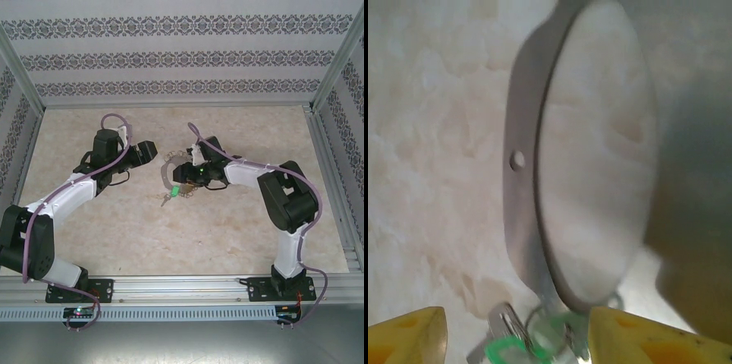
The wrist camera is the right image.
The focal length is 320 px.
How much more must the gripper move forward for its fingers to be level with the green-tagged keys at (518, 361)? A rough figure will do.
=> 0.04 meters
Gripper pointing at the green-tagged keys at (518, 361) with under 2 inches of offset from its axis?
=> nope
